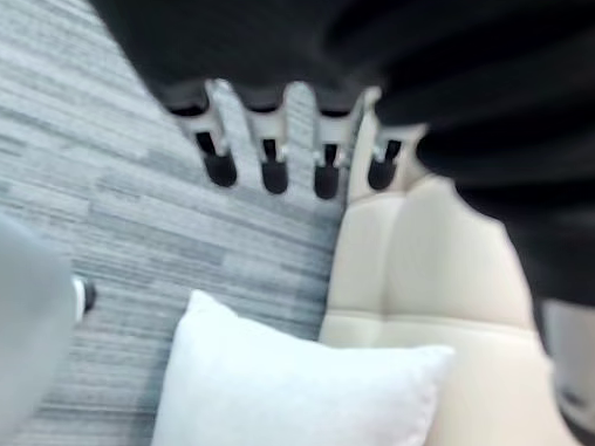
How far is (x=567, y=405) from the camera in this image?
10.9 centimetres

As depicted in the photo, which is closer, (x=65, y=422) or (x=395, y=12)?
(x=395, y=12)

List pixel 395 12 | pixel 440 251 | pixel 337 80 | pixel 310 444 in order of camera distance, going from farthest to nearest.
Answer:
pixel 440 251, pixel 310 444, pixel 337 80, pixel 395 12

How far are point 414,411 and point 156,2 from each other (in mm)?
345

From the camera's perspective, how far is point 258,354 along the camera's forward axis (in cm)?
41.7

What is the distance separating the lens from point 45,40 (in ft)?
1.792

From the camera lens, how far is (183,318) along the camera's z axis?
0.538 m

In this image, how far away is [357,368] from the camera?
34.2 centimetres

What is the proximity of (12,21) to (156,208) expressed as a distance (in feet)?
1.006

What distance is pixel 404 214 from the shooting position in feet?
1.750

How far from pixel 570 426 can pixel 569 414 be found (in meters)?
0.011

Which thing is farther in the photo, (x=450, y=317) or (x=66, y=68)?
(x=66, y=68)

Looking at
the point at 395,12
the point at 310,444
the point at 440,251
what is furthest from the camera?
the point at 440,251

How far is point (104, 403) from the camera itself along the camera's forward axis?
0.501m

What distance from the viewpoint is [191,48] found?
72mm

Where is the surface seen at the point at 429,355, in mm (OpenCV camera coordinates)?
(127, 127, 324)

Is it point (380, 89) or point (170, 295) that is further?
point (170, 295)

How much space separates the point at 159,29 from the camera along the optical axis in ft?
0.221

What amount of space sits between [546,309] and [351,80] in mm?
72

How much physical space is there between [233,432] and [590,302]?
396mm

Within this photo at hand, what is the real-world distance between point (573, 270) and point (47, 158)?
61.6 cm

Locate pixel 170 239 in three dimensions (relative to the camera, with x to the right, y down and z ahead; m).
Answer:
(-0.200, 0.027, 0.576)

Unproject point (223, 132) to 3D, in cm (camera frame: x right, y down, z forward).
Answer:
(-2.9, -3.6, 14.8)
